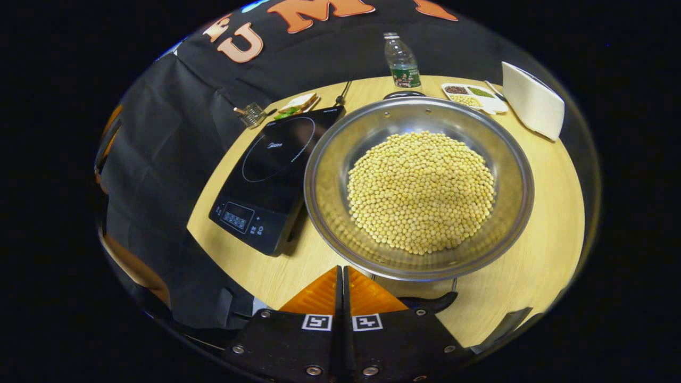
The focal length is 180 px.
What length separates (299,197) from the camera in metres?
0.24

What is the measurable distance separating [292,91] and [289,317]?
1005 millimetres

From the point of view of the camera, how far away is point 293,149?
30.4 centimetres

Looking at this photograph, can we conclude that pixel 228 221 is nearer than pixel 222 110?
Yes

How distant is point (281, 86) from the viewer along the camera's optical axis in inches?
26.26

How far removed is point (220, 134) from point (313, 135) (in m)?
1.05

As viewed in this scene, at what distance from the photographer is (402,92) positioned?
0.876 feet

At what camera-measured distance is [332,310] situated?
3.10 inches

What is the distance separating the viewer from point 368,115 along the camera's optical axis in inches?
8.63

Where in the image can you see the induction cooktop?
[271,175]

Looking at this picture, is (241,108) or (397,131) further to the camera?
(241,108)

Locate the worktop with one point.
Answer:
[537, 255]

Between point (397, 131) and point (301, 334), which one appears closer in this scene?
point (301, 334)

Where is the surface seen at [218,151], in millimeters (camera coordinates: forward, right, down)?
(887, -761, -411)

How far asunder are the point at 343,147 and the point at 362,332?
0.24 meters

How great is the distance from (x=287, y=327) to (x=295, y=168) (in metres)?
0.26

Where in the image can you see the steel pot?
(420, 186)

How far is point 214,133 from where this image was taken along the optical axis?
83.7 centimetres

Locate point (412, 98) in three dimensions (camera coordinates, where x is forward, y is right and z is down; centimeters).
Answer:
(18.9, 10.7, -17.8)

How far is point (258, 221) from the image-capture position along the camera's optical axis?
252mm
